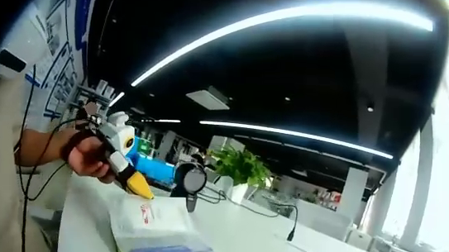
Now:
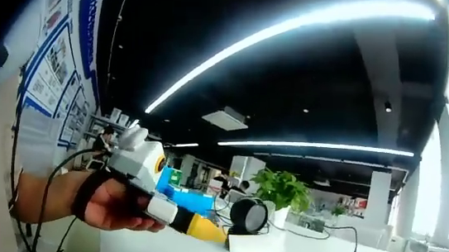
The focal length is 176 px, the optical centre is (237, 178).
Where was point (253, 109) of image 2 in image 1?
[236, 92]
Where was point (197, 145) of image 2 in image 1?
[179, 121]
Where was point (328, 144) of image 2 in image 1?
[308, 134]
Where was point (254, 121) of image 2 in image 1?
[236, 103]
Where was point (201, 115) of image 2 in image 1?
[185, 92]
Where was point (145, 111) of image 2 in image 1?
[132, 84]
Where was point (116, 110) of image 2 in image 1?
[102, 82]
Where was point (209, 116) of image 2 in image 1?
[193, 94]
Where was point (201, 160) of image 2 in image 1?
[182, 137]
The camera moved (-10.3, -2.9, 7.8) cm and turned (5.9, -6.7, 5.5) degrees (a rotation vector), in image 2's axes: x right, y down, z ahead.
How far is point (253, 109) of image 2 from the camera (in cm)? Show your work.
Same point in image 1: (236, 92)
Lens distortion: too large to triangulate
Depth by eye ≈ 368.8 cm
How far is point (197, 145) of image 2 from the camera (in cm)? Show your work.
Same point in image 1: (179, 121)
Lens distortion: too large to triangulate
Depth by eye ≈ 589.3 cm
